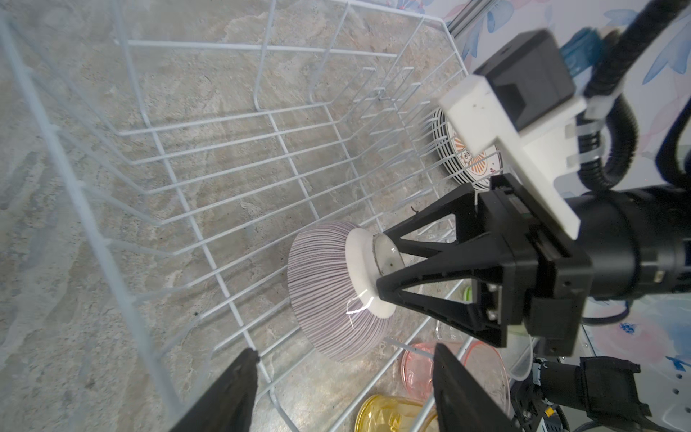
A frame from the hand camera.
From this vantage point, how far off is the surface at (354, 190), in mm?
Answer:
338
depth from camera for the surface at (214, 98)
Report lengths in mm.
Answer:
265
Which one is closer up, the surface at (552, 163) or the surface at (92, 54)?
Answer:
surface at (552, 163)
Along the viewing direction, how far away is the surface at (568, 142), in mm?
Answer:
124
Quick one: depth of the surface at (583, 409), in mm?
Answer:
389
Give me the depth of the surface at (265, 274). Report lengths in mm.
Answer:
247
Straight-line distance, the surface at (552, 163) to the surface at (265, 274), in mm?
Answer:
237
